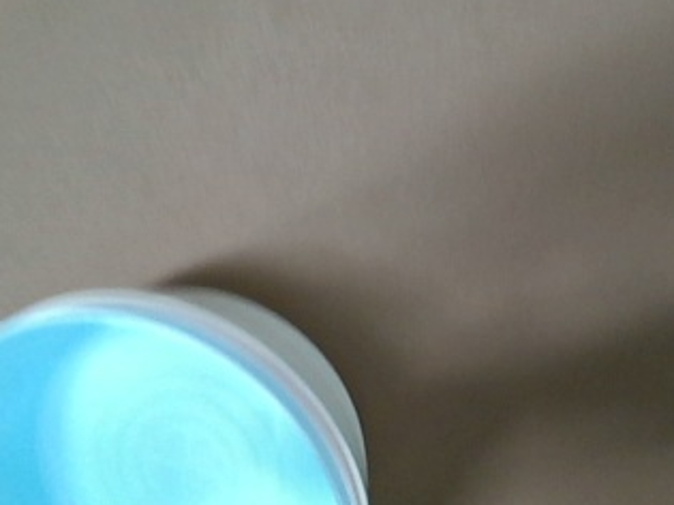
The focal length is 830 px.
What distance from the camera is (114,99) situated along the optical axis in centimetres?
23.9

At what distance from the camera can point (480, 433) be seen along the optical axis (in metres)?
0.23

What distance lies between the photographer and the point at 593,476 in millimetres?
227

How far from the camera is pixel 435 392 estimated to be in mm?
234

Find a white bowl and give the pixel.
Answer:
(302,360)

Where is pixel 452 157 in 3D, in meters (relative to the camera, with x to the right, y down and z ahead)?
(0.031, -0.025, 0.219)

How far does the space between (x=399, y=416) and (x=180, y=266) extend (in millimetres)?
77

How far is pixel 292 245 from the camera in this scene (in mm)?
235

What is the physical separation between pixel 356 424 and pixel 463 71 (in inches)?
4.04

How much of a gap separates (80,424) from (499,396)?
0.12 meters

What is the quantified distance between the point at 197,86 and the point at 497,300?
0.334 feet

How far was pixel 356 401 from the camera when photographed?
9.44 inches

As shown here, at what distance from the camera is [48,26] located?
239mm

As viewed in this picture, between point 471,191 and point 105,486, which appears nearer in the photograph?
point 471,191

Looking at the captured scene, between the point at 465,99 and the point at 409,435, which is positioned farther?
the point at 409,435

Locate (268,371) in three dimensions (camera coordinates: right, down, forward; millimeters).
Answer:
(-16, 28, 196)

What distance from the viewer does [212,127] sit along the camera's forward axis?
0.23 m

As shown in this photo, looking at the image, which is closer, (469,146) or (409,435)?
(469,146)
